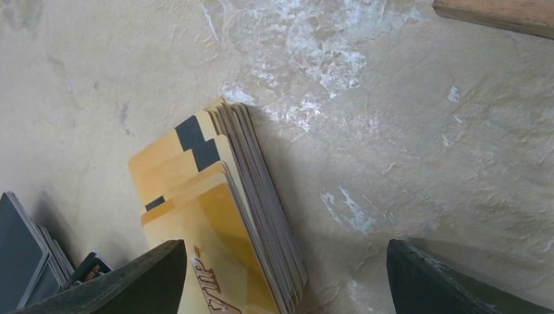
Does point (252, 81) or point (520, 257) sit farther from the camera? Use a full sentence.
For point (252, 81) versus point (520, 257), the deeper object is point (252, 81).
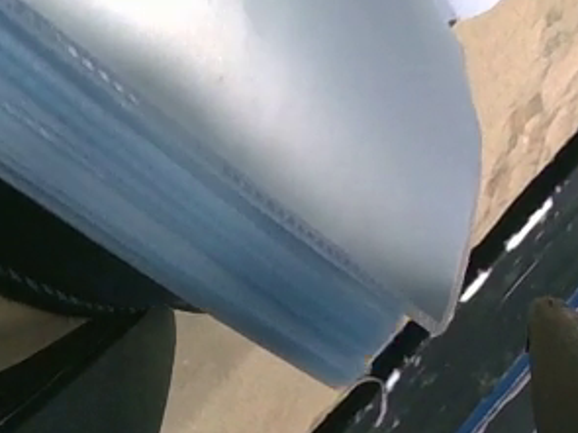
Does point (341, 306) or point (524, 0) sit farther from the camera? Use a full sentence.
For point (341, 306) versus point (524, 0), the deeper object is point (524, 0).
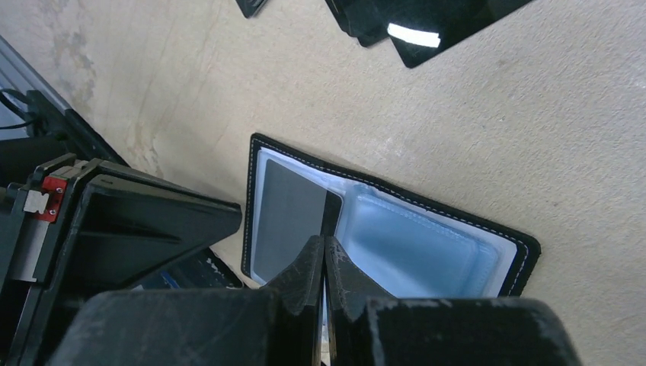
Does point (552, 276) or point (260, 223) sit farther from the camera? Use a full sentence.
For point (552, 276) versus point (260, 223), the deeper object is point (260, 223).
